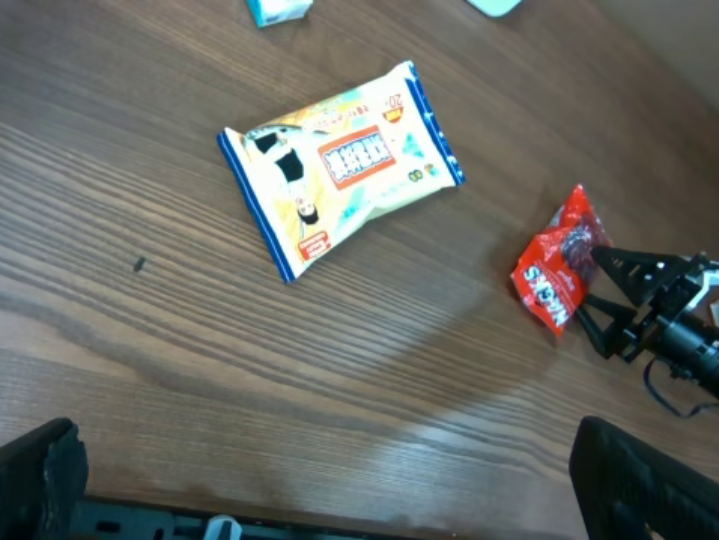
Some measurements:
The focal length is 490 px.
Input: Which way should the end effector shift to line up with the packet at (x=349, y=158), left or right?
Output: right
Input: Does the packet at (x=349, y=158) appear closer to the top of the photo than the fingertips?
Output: yes
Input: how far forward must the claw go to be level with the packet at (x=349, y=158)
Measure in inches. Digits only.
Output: 14.4
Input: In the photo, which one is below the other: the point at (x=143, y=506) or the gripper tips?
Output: the point at (x=143, y=506)
